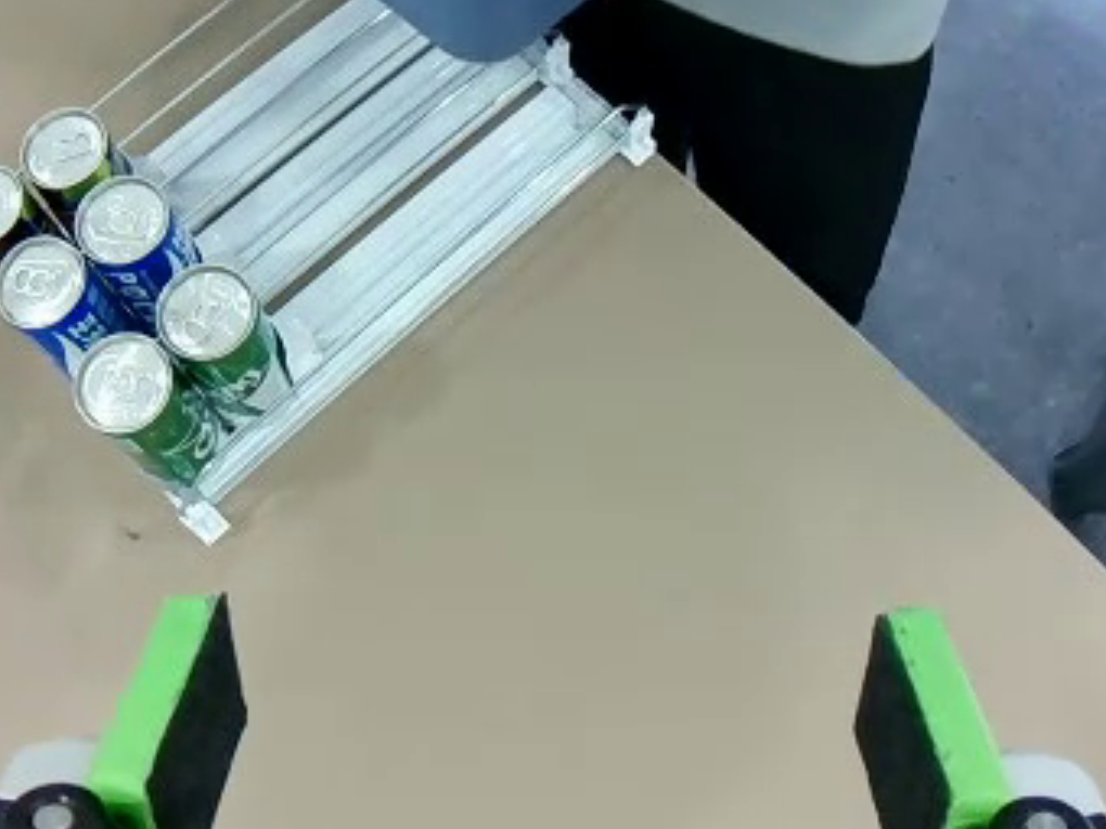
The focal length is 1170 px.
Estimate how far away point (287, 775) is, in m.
0.623
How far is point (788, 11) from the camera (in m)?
0.758
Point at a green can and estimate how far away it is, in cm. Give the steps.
Location: (138, 404)
Opposite edges: (123, 443), (178, 374)
Apparent span = √((178 − 123)² + (443 − 374)²) = 88 px
Real span ≈ 4.4 cm
Distance from the camera = focal length × real span ÷ apparent span = 1170 × 4.4 ÷ 88 = 58.5 cm
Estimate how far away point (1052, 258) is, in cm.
174.7
